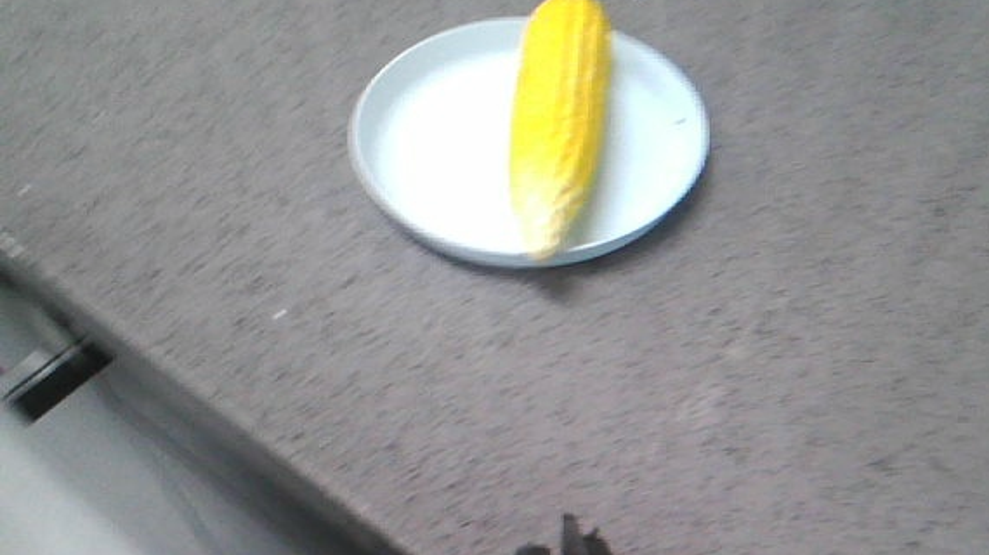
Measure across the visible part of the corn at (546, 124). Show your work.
True size ~ 4.5 cm
Endpoints: (511, 121), (603, 130)
Size in the image = sqrt((603 - 511)**2 + (130 - 121)**2) = 92 px
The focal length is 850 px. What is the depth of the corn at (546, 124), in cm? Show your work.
Depth = focal length * true size / size in the image = 850 * 4.5 / 92 = 41.6 cm
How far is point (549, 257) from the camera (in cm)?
38.2
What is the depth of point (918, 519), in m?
0.35
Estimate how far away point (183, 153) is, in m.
0.46
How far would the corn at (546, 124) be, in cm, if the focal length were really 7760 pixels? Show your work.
Depth = focal length * true size / size in the image = 7760 * 4.5 / 92 = 379.6 cm
